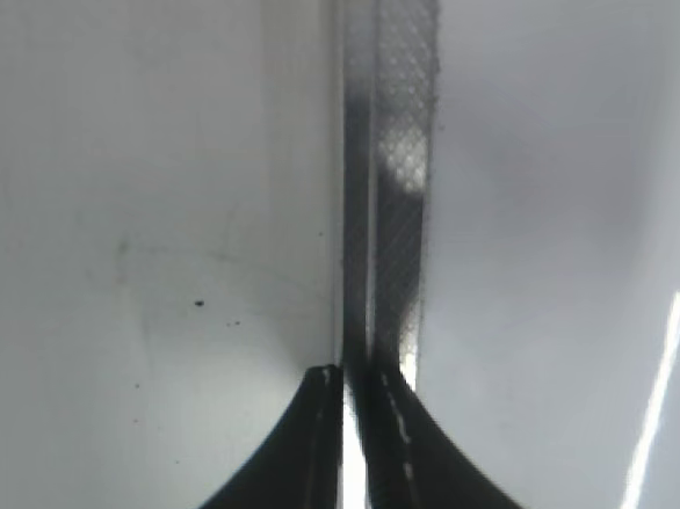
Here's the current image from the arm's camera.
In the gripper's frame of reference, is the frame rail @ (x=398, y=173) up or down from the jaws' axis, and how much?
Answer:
Up: 4.8 cm
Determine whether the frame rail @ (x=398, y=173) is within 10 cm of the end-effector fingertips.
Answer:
Yes
